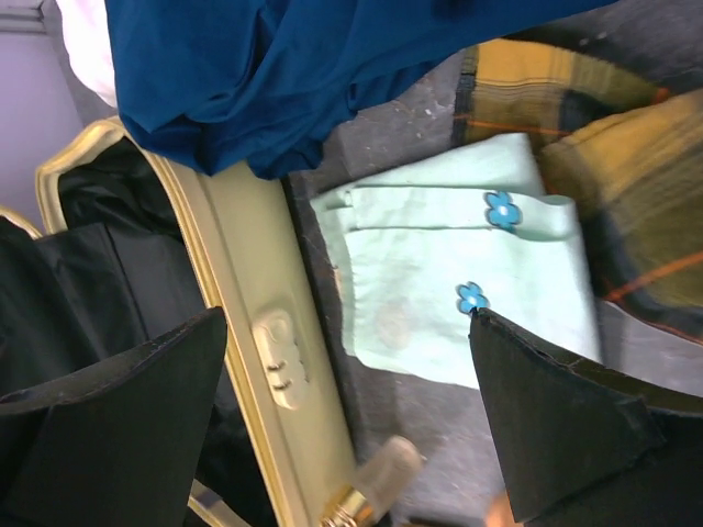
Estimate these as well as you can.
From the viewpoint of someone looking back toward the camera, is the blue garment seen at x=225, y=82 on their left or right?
right

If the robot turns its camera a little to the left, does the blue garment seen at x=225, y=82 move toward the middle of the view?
yes

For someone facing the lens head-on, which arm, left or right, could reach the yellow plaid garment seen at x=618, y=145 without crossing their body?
left

